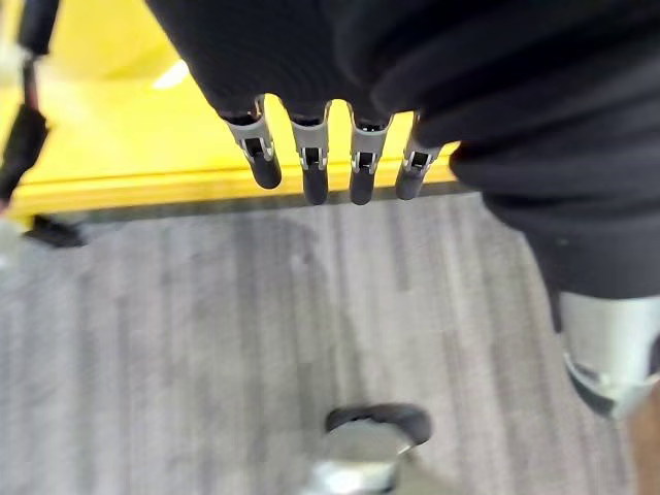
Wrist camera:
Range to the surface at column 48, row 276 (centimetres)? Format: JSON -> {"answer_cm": 55.4}
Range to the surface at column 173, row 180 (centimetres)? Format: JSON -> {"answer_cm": 36.8}
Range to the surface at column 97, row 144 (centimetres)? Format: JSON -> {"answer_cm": 35.6}
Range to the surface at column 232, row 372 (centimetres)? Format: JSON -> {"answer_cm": 55.6}
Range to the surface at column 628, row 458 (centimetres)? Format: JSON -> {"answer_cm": 57.1}
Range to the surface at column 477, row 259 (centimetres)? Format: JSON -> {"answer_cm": 61.8}
